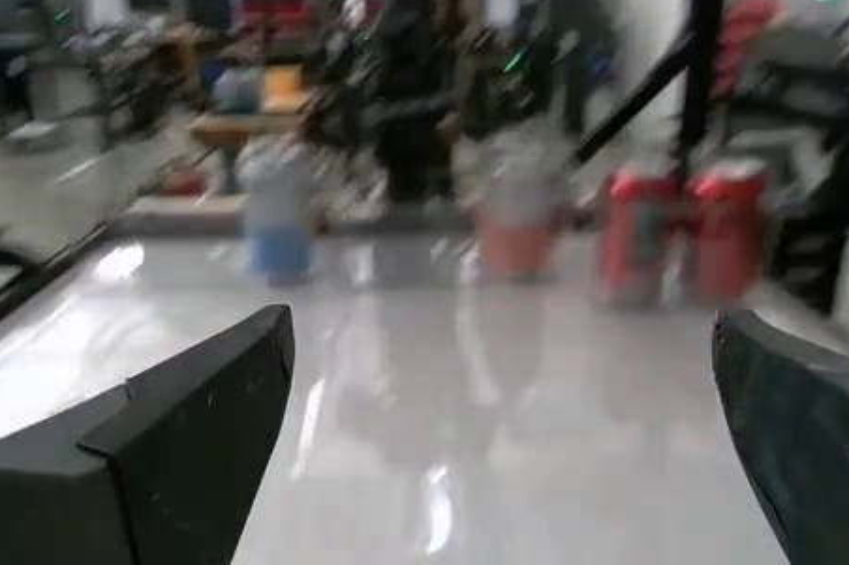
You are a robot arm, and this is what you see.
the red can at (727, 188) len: 5 in.
